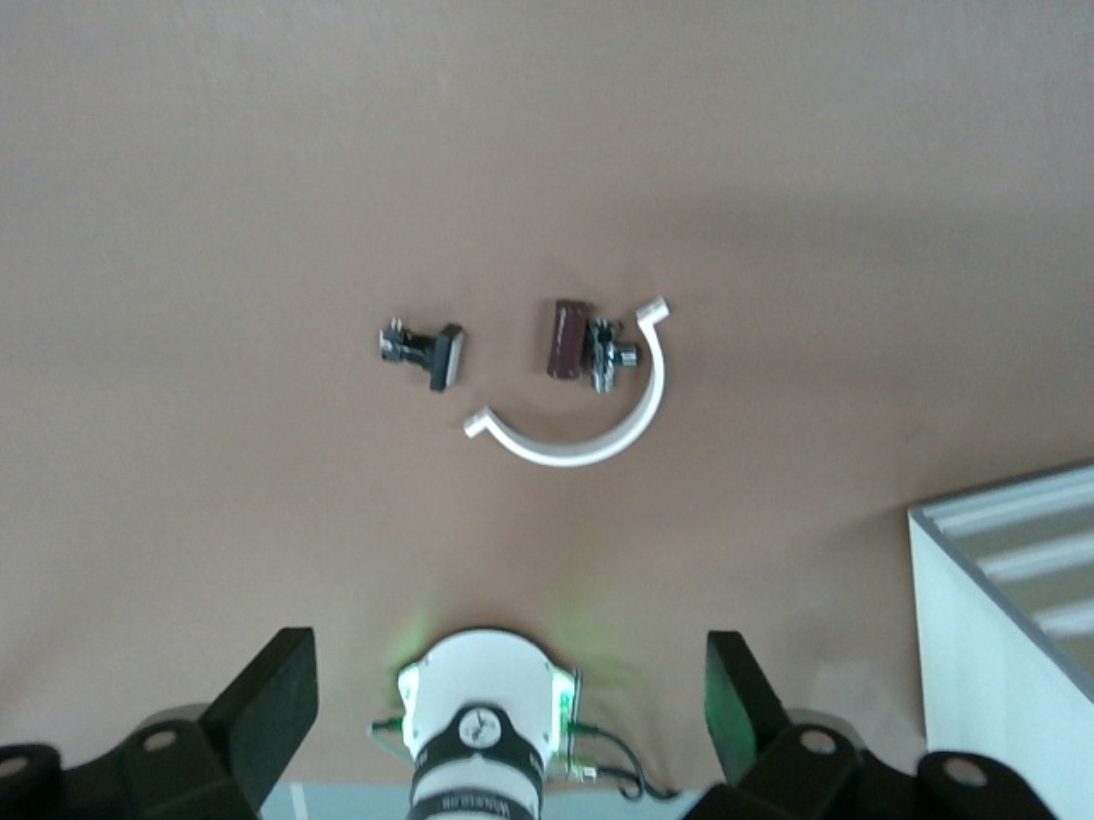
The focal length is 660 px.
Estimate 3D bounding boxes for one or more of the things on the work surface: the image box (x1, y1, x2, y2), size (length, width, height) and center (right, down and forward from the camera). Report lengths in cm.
- dark brown block: [547, 299, 591, 379], [6.2, 2.7, 2.6], [1.8, -5.9, 54.2] cm

